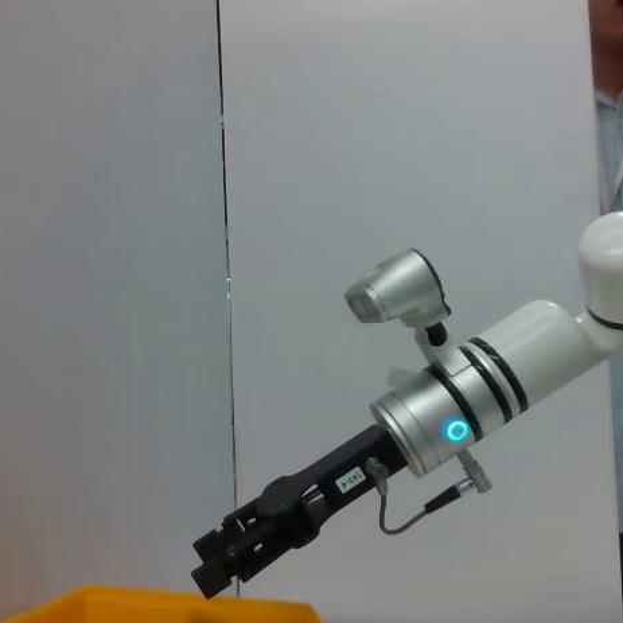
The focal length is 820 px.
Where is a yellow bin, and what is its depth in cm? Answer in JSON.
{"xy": [96, 615], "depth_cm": 59.9}
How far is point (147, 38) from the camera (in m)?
0.801
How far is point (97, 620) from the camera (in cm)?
59.8
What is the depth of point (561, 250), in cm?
82.2
